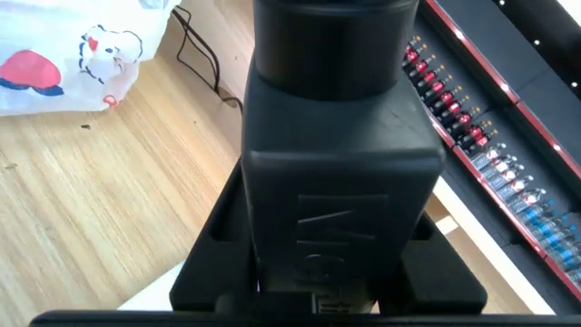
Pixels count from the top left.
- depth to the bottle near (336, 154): 5.2 cm
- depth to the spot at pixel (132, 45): 24.3 cm
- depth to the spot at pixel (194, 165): 30.2 cm
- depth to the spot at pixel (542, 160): 166.6 cm
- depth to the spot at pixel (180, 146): 30.5 cm
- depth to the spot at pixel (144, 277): 18.6 cm
